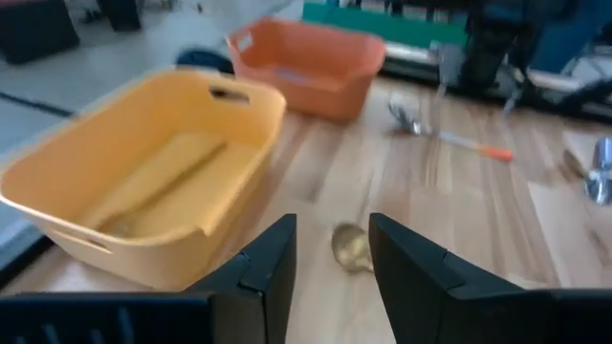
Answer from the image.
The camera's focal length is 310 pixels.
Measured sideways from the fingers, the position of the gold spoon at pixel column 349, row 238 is 0.024 meters right.
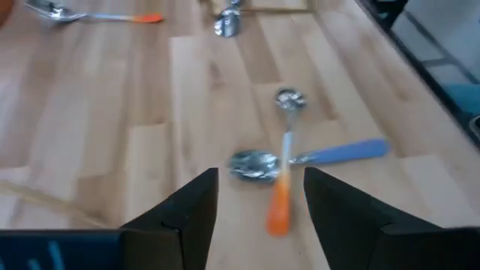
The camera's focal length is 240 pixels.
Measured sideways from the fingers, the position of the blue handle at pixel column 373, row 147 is 0.121 meters right.
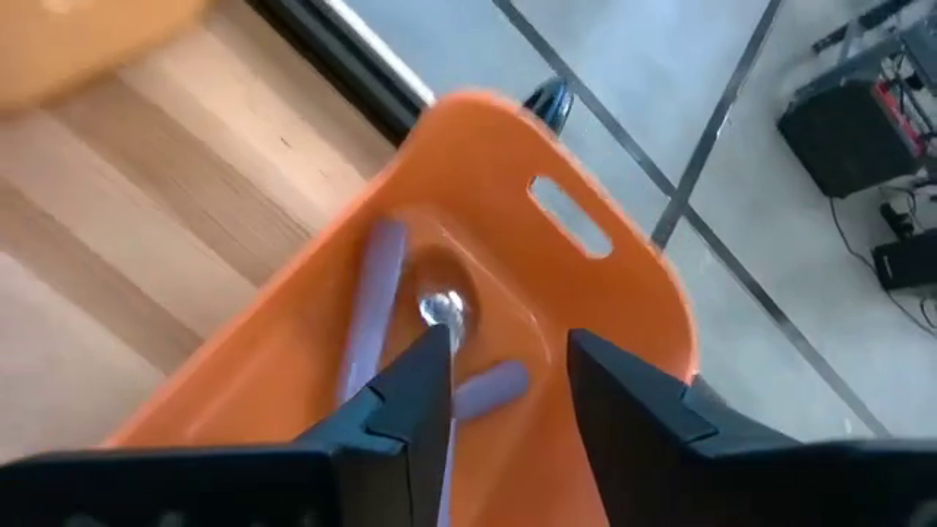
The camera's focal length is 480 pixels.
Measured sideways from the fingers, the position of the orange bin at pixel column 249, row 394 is 0.098 meters left.
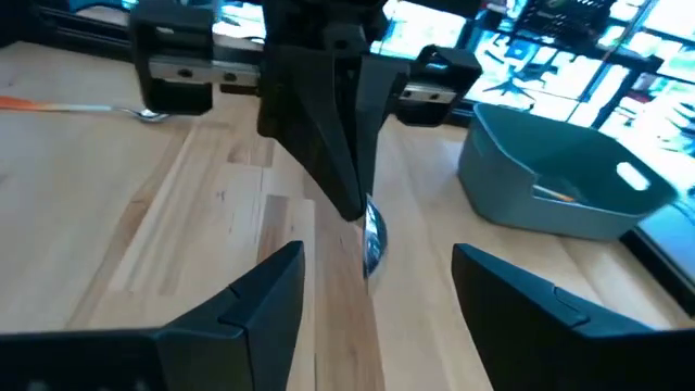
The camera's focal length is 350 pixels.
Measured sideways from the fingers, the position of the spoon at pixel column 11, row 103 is 0.332 meters left.
